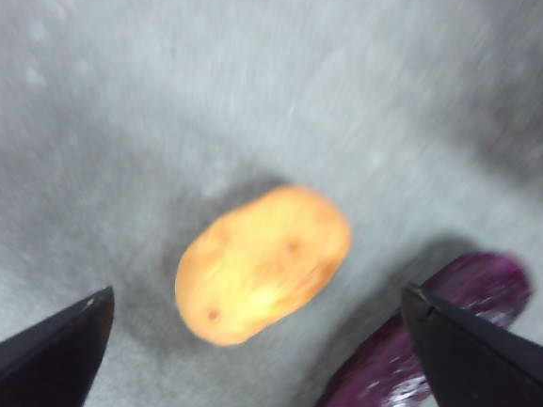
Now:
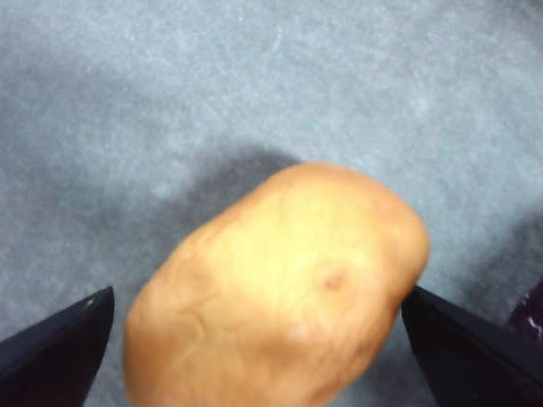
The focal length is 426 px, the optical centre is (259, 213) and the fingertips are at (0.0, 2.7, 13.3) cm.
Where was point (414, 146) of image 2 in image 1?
[368, 185]
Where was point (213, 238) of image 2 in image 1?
[233, 219]
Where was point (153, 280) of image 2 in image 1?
[199, 238]
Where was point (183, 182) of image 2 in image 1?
[221, 188]
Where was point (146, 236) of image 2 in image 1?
[195, 217]
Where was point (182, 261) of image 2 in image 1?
[215, 229]
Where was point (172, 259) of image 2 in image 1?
[209, 229]
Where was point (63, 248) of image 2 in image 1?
[146, 218]
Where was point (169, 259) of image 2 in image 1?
[209, 228]
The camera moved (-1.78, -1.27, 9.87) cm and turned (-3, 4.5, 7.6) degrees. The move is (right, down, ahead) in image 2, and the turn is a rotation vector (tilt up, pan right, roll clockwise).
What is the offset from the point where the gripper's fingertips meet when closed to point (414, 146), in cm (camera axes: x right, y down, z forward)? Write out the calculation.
In image 1: (368, 185)
Lens distortion: small
Corrected for the turn = (368, 185) rotated by (3, -4.5, -7.6) degrees = (328, 151)
Shift in x = 328 - 414 = -86 px
Pixels from centre = 328 - 259 = 69 px
Depth = (focal length * move right - pixels from centre * move ahead) / shift = (426 * (-1.78) - 69 * 9.87) / (-86) = (-758.28 - 681.03) / (-86) = -1439.31 / (-86) = 16.7 cm
Right of the camera = (x - centre x) * depth / focal length = (414 - 259) * 16.7 / 426 = 6.1 cm
Down from the camera = (y - centre y) * depth / focal length = (146 - 213) * 16.7 / 426 = -2.6 cm
From the fingertips = (right, down, depth) - fingertips = (6.1, -2.6, 16.7) - (0.0, 2.7, 13.3) = (6.1, -5.3, 3.4) cm
Would closing now pinch that exact spot? no
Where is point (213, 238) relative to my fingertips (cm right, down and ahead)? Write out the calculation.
In image 1: (233, 219)
Lens distortion: small
Corrected for the turn = (233, 219) rotated by (3, -4.5, -7.6) degrees = (199, 202)
Shift in y = 202 - 238 = -36 px
Pixels from centre = 202 - 213 = -11 px
Depth = (focal length * move down - pixels from centre * move ahead) / shift = (426 * (-1.27) - (-11) * 9.87) / (-36) = (-541.02 - (-108.57)) / (-36) = -432.45 / (-36) = 12.0 cm
Right of the camera = (x - centre x) * depth / focal length = (213 - 259) * 12.0 / 426 = -1.3 cm
Down from the camera = (y - centre y) * depth / focal length = (238 - 213) * 12.0 / 426 = 0.7 cm
From the fingertips = (right, down, depth) - fingertips = (-1.3, 0.7, 12.0) - (0.0, 2.7, 13.3) = (-1.3, -2.0, -1.3) cm
Would closing now pinch that exact spot? no
